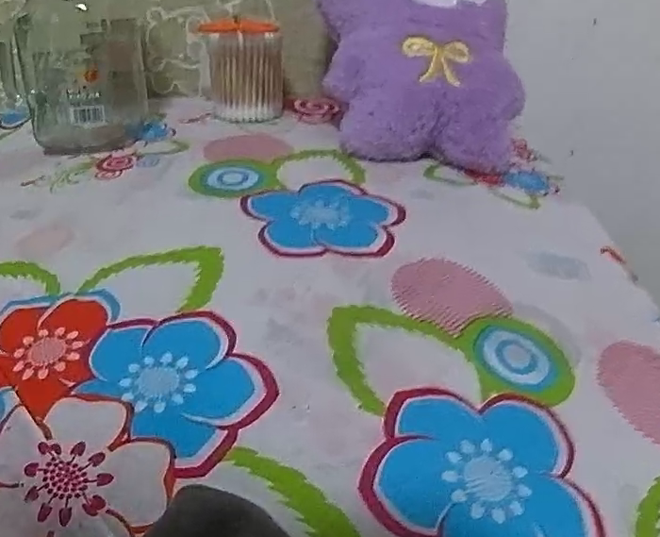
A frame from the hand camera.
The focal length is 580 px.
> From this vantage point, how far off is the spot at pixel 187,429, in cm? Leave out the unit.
17.1
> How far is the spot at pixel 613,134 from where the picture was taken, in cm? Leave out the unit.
52.0
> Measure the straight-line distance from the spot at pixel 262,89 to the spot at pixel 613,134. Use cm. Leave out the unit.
33.8
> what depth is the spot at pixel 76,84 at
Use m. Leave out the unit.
0.347
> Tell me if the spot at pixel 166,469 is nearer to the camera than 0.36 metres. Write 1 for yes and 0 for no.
1
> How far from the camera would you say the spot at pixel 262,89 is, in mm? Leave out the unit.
430
